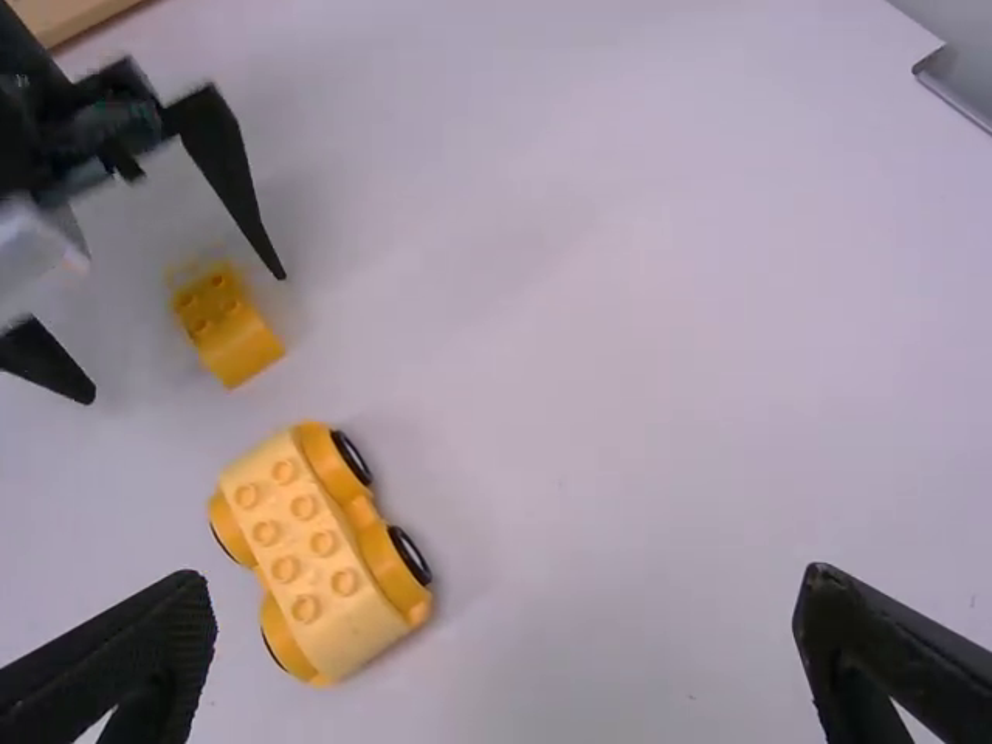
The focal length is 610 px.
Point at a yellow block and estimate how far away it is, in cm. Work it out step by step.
Location: (236, 344)
Endpoints: (194, 279), (255, 373)
Size in pixels = √((255 - 194)² + (373 - 279)²) = 112 px
Physical size ≈ 5.2 cm
Depth = focal length × physical size / size in pixels = 610 × 5.2 / 112 = 28.3 cm
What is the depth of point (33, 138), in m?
0.179
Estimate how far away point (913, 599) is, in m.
0.229
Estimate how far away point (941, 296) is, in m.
0.271
